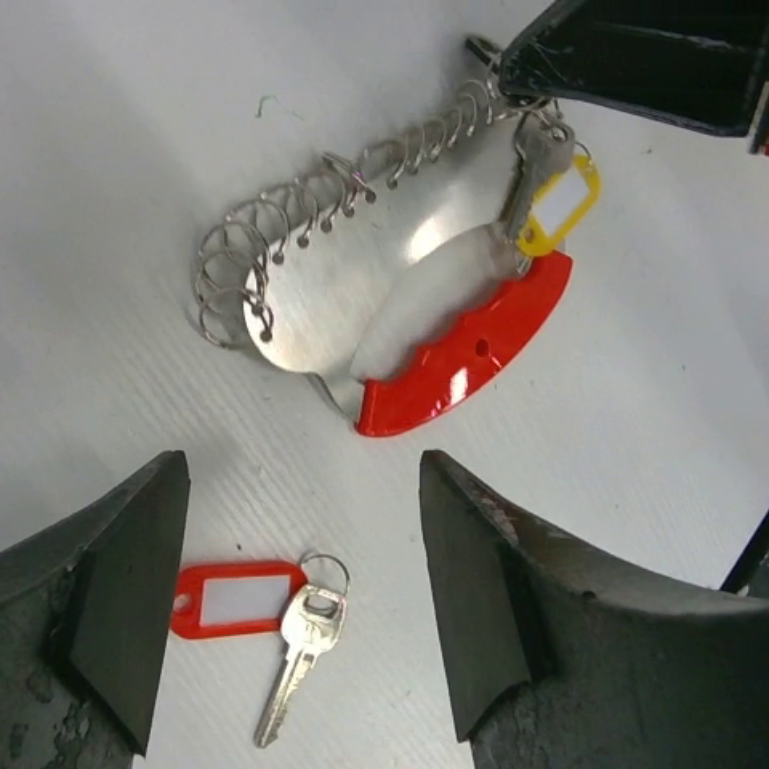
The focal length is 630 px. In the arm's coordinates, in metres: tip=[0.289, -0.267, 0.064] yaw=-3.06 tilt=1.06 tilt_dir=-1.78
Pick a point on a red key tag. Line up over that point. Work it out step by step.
Red key tag: at (225, 599)
Going straight down, the gripper lands at: (228, 461)
Error right in the image: about 0.000 m
Error up in the image: about -0.042 m
Image right, in the arm's axes = (cos(yaw), sin(yaw)) = (cos(-3.06), sin(-3.06)) = (-0.997, -0.082)
Image up, in the arm's axes = (-sin(yaw), cos(yaw)) = (0.082, -0.997)
Move = error right * image right + error up * image up = 0.000 * (-0.997, -0.082) + (-0.042) * (0.082, -0.997) = (-0.003, 0.042) m
Goal = tip + move = (0.289, -0.267) + (-0.003, 0.042) = (0.286, -0.225) m
Length of the move = sqrt((-0.003)^2 + 0.042^2) = 0.042 m
Lined up already (within 0.02 m)? 0.042 >= 0.02, so no
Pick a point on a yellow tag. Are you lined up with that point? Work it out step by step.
Yellow tag: at (563, 201)
Going straight down, the gripper lands at: (228, 461)
Error right in the image: about 0.128 m
Error up in the image: about 0.098 m
Image right, in the arm's axes = (cos(yaw), sin(yaw)) = (cos(-3.06), sin(-3.06)) = (-0.997, -0.082)
Image up, in the arm's axes = (-sin(yaw), cos(yaw)) = (0.082, -0.997)
Move = error right * image right + error up * image up = 0.128 * (-0.997, -0.082) + 0.098 * (0.082, -0.997) = (-0.120, -0.108) m
Goal = tip + move = (0.289, -0.267) + (-0.120, -0.108) = (0.169, -0.375) m
Length of the move = sqrt((-0.120)^2 + (-0.108)^2) = 0.161 m
Lined up (within 0.02 m)? 0.161 >= 0.02, so no
